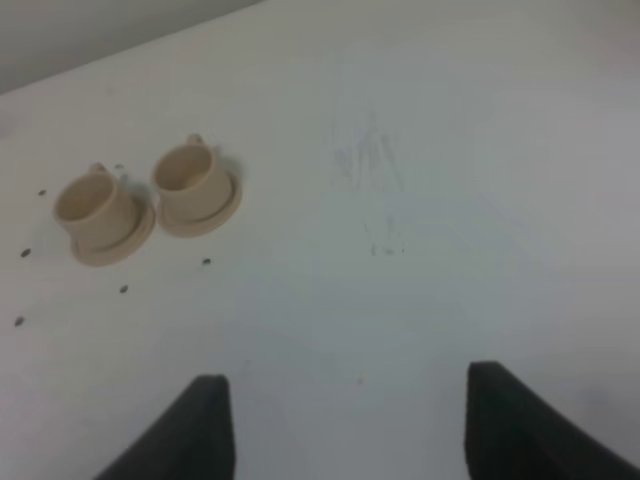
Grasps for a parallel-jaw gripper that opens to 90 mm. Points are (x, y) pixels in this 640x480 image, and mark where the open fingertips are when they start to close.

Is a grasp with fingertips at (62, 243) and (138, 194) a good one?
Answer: Yes

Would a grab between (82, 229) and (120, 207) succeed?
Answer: No

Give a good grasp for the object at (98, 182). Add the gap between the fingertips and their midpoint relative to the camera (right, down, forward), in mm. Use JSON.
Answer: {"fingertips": [[57, 243], [140, 190]], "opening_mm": 82, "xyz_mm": [-194, -22, 536]}

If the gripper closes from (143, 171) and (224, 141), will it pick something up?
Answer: No

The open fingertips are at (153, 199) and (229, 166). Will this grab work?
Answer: Yes

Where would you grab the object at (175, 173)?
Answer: [[149, 202], [233, 170]]

